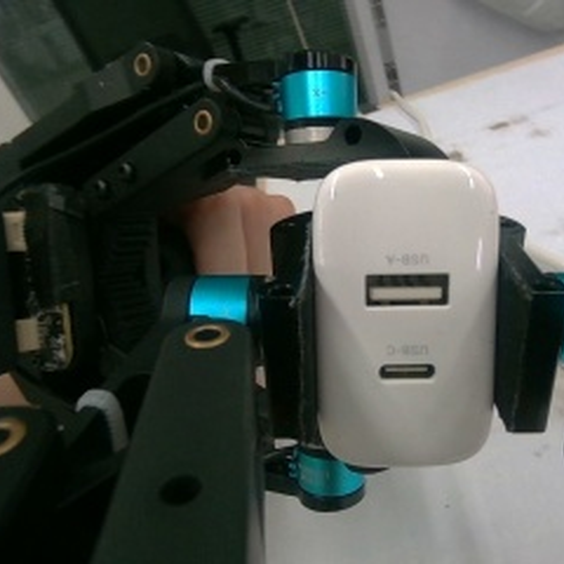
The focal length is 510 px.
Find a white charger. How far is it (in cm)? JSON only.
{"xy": [405, 212], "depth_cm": 8.4}
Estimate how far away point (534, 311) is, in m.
0.081
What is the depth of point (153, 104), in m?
0.114
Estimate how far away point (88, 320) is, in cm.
12.9
